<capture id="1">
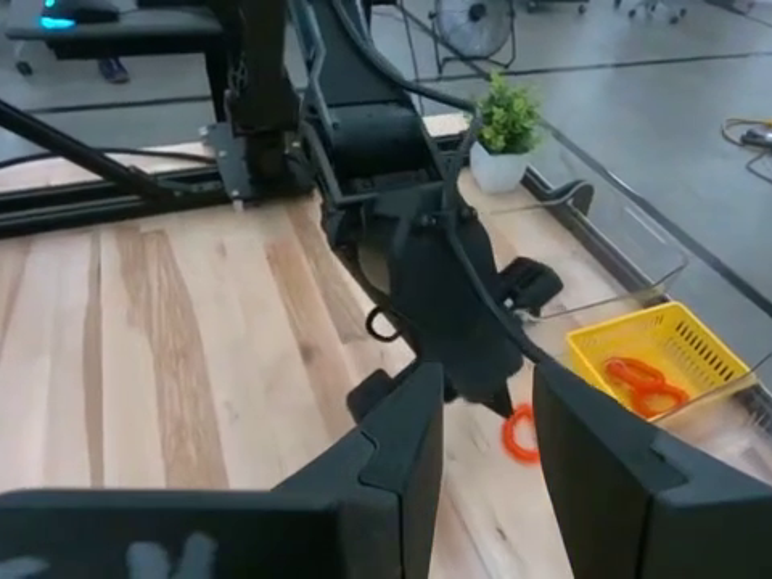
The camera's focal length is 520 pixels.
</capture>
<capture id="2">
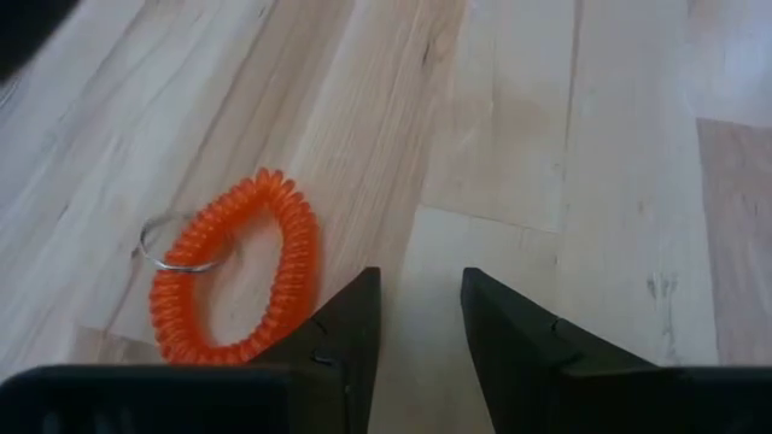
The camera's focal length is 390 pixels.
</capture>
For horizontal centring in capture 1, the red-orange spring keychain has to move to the left.
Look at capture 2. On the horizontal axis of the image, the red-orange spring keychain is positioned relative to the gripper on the left.
